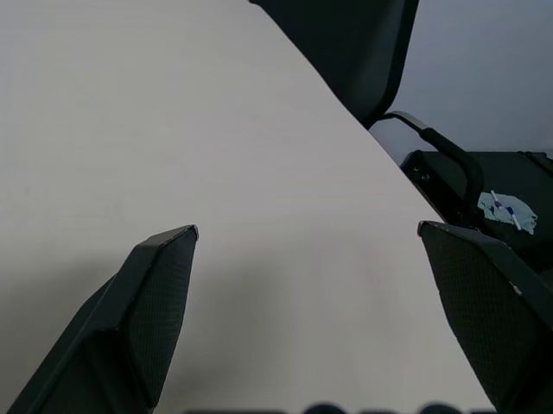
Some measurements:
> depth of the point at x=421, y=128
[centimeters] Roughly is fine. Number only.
79
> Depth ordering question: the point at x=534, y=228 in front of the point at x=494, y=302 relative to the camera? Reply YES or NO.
NO
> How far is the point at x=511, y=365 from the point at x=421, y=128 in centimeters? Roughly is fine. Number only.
81
